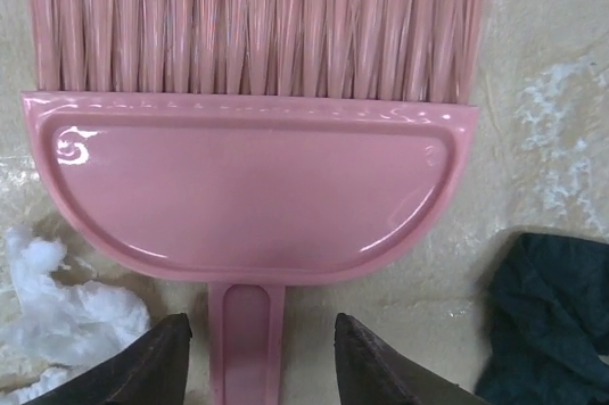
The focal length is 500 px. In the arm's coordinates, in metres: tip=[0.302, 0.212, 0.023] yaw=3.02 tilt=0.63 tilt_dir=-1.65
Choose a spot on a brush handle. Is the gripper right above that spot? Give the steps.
Brush handle: pixel (249, 383)
Where the gripper would land: (260, 345)
Gap right in the image: about -0.003 m
Gap up in the image: about -0.014 m
Image right, in the arm's axes = (cos(yaw), sin(yaw)) = (cos(3.02), sin(3.02)) = (-0.993, 0.121)
Image up, in the arm's axes = (-sin(yaw), cos(yaw)) = (-0.121, -0.993)
Move = gap right * image right + gap up * image up = -0.003 * (-0.993, 0.121) + (-0.014) * (-0.121, -0.993) = (0.005, 0.014) m
New position = tip + move = (0.302, 0.212) + (0.005, 0.014) = (0.307, 0.226) m
Length of the move = sqrt(0.005^2 + 0.014^2) = 0.015 m
Lined up (within 0.02 m)? 0.015 < 0.02, so yes
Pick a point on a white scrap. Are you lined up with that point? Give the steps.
White scrap: pixel (64, 316)
Where the gripper would land: (260, 345)
Gap right in the image: about -0.062 m
Gap up in the image: about 0.010 m
Image right, in the arm's axes = (cos(yaw), sin(yaw)) = (cos(3.02), sin(3.02)) = (-0.993, 0.121)
Image up, in the arm's axes = (-sin(yaw), cos(yaw)) = (-0.121, -0.993)
Move = gap right * image right + gap up * image up = -0.062 * (-0.993, 0.121) + 0.010 * (-0.121, -0.993) = (0.060, -0.017) m
New position = tip + move = (0.302, 0.212) + (0.060, -0.017) = (0.362, 0.195) m
Length of the move = sqrt(0.060^2 + (-0.017)^2) = 0.062 m
Lined up (within 0.02 m)? 0.062 >= 0.02, so no
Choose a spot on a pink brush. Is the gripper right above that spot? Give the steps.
Pink brush: pixel (246, 180)
Where the gripper would land: (260, 345)
Gap right in the image: about -0.003 m
Gap up in the image: about 0.051 m
Image right, in the arm's axes = (cos(yaw), sin(yaw)) = (cos(3.02), sin(3.02)) = (-0.993, 0.121)
Image up, in the arm's axes = (-sin(yaw), cos(yaw)) = (-0.121, -0.993)
Move = gap right * image right + gap up * image up = -0.003 * (-0.993, 0.121) + 0.051 * (-0.121, -0.993) = (-0.003, -0.051) m
New position = tip + move = (0.302, 0.212) + (-0.003, -0.051) = (0.299, 0.161) m
Length of the move = sqrt((-0.003)^2 + (-0.051)^2) = 0.051 m
Lined up (within 0.02 m)? 0.051 >= 0.02, so no
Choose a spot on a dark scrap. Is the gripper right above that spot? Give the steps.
Dark scrap: pixel (593, 328)
Where the gripper would land: (260, 345)
Gap right in the image: about 0.093 m
Gap up in the image: about 0.011 m
Image right, in the arm's axes = (cos(yaw), sin(yaw)) = (cos(3.02), sin(3.02)) = (-0.993, 0.121)
Image up, in the arm's axes = (-sin(yaw), cos(yaw)) = (-0.121, -0.993)
Move = gap right * image right + gap up * image up = 0.093 * (-0.993, 0.121) + 0.011 * (-0.121, -0.993) = (-0.094, 0.000) m
New position = tip + move = (0.302, 0.212) + (-0.094, 0.000) = (0.208, 0.212) m
Length of the move = sqrt((-0.094)^2 + 0.000^2) = 0.094 m
Lined up (within 0.02 m)? 0.094 >= 0.02, so no
